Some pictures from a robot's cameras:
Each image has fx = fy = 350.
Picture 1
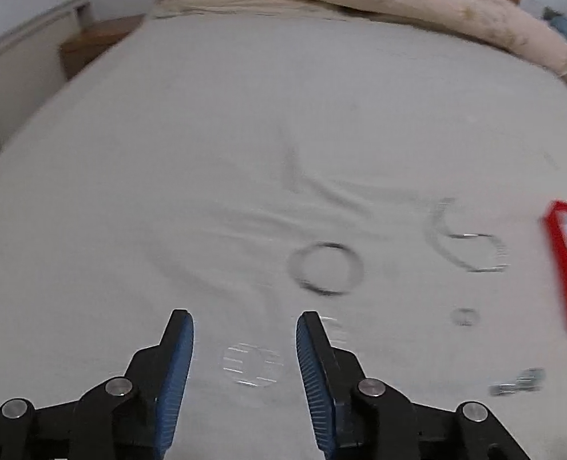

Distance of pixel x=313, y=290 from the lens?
~35 centimeters.
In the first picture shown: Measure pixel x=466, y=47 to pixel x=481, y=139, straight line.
~72 centimeters.
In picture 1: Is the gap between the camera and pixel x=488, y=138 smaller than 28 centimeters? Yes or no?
No.
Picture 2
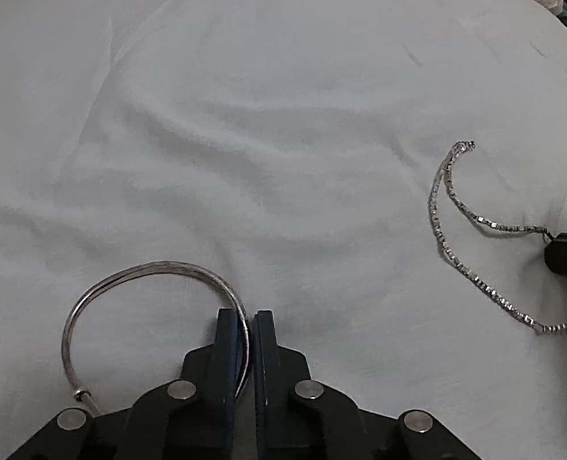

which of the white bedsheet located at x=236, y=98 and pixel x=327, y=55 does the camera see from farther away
Pixel x=327, y=55.
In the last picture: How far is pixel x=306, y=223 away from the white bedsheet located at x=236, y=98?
~10 centimeters.
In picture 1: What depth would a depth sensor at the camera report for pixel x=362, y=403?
~8 centimeters.
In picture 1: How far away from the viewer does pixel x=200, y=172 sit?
~48 centimeters.
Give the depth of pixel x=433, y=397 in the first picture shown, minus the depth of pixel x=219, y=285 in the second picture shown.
15 centimeters.
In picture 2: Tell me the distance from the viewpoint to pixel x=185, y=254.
~13 centimeters.
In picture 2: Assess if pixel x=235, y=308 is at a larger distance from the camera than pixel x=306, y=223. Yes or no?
No.
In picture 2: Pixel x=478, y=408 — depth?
~10 centimeters.
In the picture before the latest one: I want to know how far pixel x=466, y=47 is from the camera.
~102 centimeters.
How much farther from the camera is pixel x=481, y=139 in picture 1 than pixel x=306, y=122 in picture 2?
39 centimeters.
